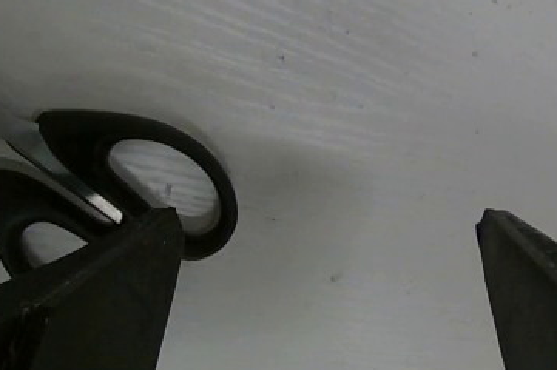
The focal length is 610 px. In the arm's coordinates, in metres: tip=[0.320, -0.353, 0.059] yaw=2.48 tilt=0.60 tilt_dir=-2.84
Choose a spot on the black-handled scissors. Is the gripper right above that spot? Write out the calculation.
Black-handled scissors: pixel (68, 145)
Spot straight below the gripper: (284, 157)
Error right in the image ~ -0.059 m
Error up in the image ~ 0.014 m
Image right, in the arm's axes = (cos(yaw), sin(yaw)) = (cos(2.48), sin(2.48)) = (-0.789, 0.614)
Image up, in the arm's axes = (-sin(yaw), cos(yaw)) = (-0.614, -0.789)
Move = error right * image right + error up * image up = -0.059 * (-0.789, 0.614) + 0.014 * (-0.614, -0.789) = (0.038, -0.047) m
Target = tip + move = (0.320, -0.353) + (0.038, -0.047) = (0.358, -0.400) m
Length of the move = sqrt(0.038**2 + (-0.047)**2) = 0.060 m
Lined up (within 0.02 m)? 0.060 >= 0.02, so no
